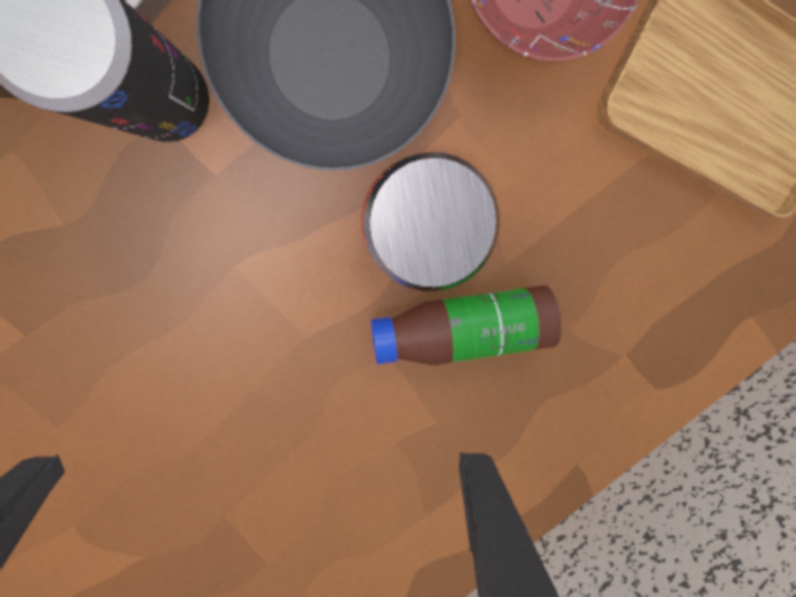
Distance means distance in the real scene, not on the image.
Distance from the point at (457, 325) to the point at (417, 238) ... 6.0 centimetres
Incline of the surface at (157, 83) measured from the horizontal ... 90°
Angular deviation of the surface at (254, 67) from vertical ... 51°
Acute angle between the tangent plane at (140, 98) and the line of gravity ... 0°
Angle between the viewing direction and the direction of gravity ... 14°
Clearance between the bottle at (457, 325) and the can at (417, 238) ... 0.8 centimetres
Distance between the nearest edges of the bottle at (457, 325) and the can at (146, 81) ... 15.6 centimetres
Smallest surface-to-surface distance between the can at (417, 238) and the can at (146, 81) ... 10.7 centimetres
